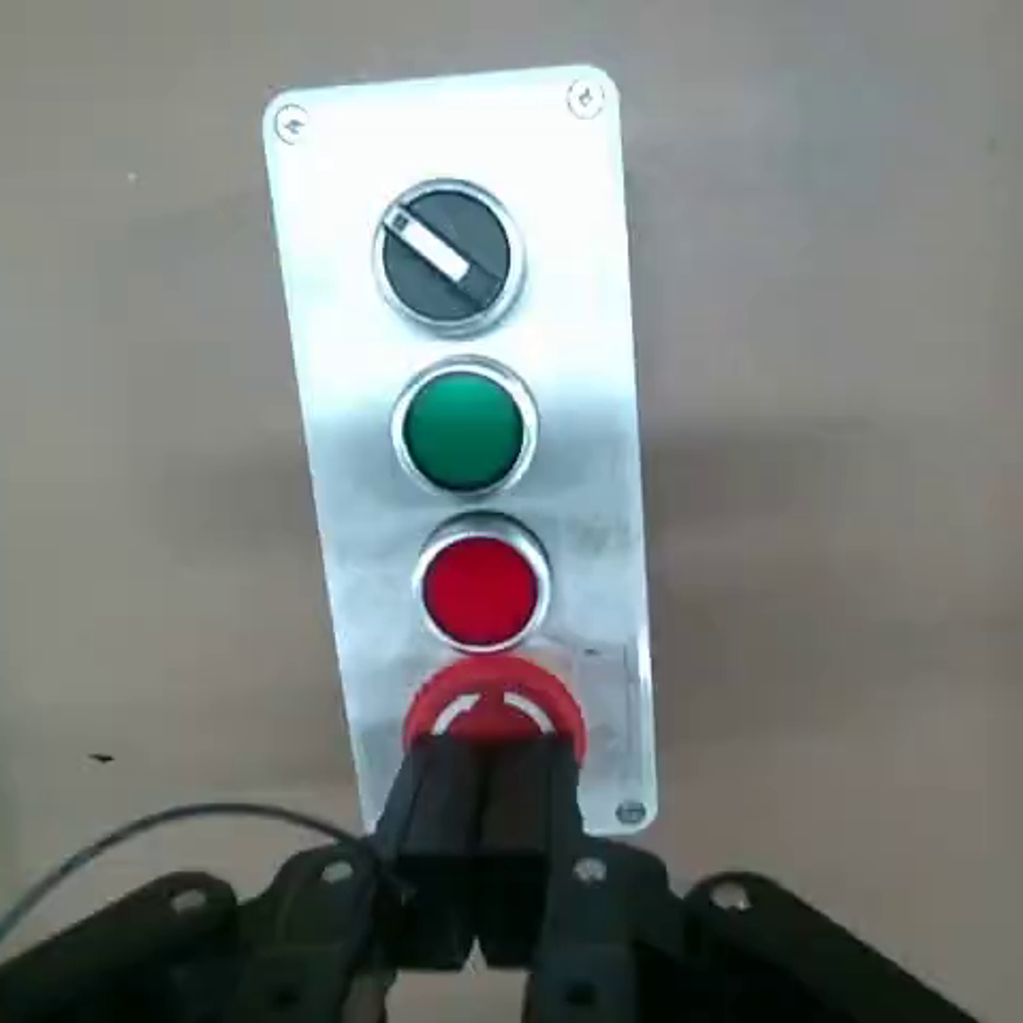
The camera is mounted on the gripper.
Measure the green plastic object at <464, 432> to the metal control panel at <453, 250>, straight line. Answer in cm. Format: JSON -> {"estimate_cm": 3.5}
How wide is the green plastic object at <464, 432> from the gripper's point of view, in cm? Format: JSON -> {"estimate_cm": 2.3}
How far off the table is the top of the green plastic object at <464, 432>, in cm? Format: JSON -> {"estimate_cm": 7.7}
